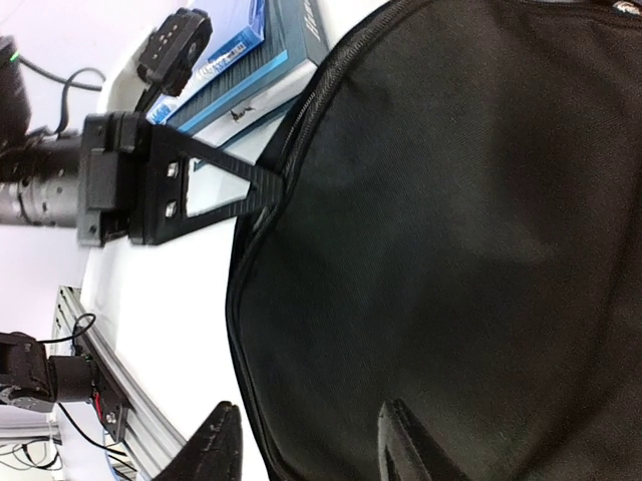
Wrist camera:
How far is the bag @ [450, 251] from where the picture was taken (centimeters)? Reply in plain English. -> The camera depth at the bag @ [450, 251] is 16.4 centimetres.
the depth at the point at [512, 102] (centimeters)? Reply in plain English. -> The point at [512, 102] lies at roughly 15.0 centimetres from the camera.
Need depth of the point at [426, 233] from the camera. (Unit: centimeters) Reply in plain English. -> The point at [426, 233] sits 17.2 centimetres from the camera.
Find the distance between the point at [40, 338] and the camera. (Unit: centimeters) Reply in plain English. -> The point at [40, 338] is at a depth of 47.9 centimetres.
